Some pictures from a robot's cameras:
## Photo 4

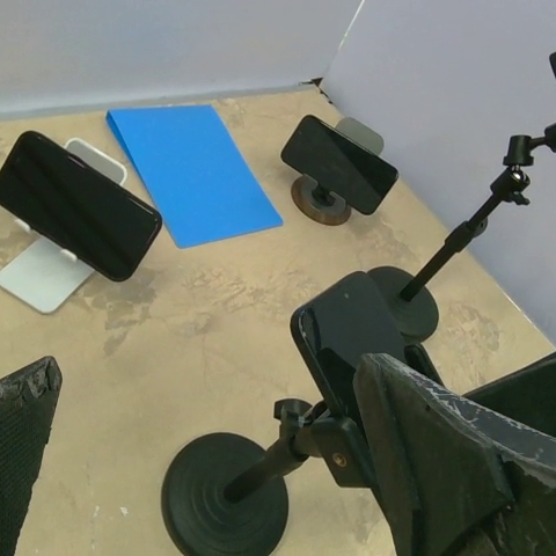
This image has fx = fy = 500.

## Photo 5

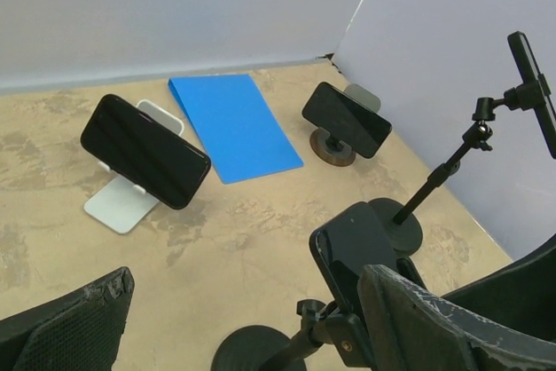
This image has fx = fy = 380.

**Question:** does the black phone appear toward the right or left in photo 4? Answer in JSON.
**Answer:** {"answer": "left"}

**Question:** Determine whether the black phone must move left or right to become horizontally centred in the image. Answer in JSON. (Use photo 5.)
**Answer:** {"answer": "right"}

